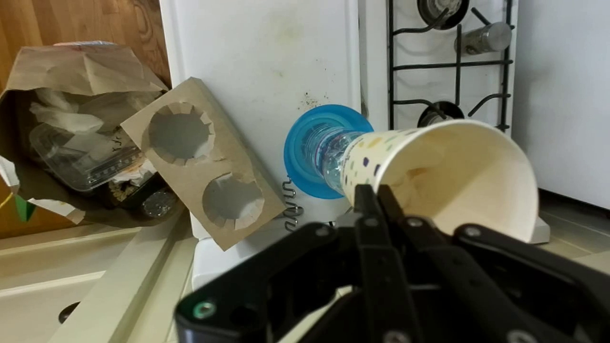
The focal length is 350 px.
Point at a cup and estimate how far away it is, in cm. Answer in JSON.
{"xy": [454, 168], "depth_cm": 21.8}
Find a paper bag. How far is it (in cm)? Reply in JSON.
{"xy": [81, 70], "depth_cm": 62.0}
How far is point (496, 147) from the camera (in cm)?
18.7
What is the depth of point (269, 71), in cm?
52.6
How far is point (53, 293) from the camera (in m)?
0.88
